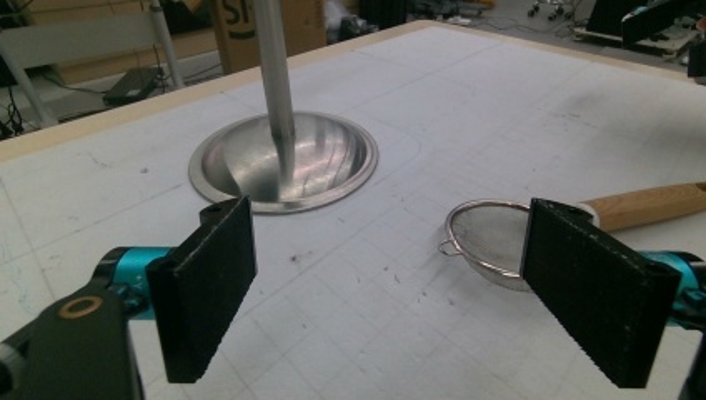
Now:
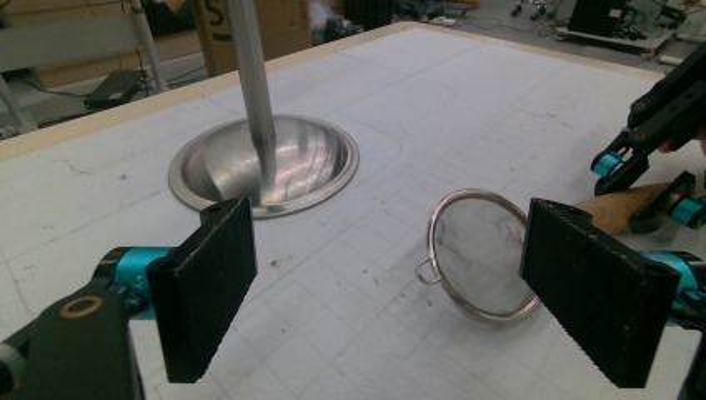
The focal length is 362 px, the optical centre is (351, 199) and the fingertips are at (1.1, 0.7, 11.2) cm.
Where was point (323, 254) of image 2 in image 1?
[343, 250]
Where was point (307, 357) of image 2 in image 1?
[328, 353]
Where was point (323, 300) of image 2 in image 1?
[344, 297]
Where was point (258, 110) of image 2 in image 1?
[279, 106]
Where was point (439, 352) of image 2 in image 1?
[462, 352]
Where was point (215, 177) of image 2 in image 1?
[234, 172]
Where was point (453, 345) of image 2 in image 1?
[476, 345]
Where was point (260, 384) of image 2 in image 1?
[281, 378]
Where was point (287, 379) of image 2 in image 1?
[308, 374]
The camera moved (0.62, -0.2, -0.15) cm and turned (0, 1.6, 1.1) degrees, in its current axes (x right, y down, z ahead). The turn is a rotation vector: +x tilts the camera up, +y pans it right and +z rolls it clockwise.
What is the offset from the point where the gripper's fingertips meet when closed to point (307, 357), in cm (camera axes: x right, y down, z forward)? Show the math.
Match in image 1: (328, 353)
Lens distortion: small
Without the rotation = (328, 353) rotated by (0, -1.6, -1.1) degrees = (321, 354)
Parallax in x = 321 - 307 = 14 px
Pixels from centre = 321 - 351 = -30 px
Depth = (focal length * move right - pixels from centre * move ahead) / parallax = (362 * 0.62 - (-30) * (-0.15)) / 14 = (224.44 - 4.5) / 14 = 219.94 / 14 = 15.7 cm
Right of the camera = (x - centre x) * depth / focal length = (307 - 351) * 15.7 / 362 = -1.9 cm
Down from the camera = (y - centre y) * depth / focal length = (357 - 199) * 15.7 / 362 = 6.9 cm
Offset = (right, down, depth) - fingertips = (-1.9, 6.9, 15.7) - (1.1, 0.7, 11.2) = (-3.0, 6.2, 4.5) cm
Would closing now pinch that exact spot? no
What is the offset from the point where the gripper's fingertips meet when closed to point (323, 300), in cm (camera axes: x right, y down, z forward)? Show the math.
Match in image 1: (344, 297)
Lens distortion: small, but the point shifts too little to triangulate reliably
Estimated depth: about 18.6 cm
Right of the camera = (x - centre x) * depth / focal length = (323 - 351) * 18.6 / 362 = -1.4 cm
Down from the camera = (y - centre y) * depth / focal length = (300 - 199) * 18.6 / 362 = 5.2 cm
Offset = (right, down, depth) - fingertips = (-1.4, 5.2, 18.6) - (1.1, 0.7, 11.2) = (-2.5, 4.5, 7.4) cm
Would closing now pinch that exact spot? no
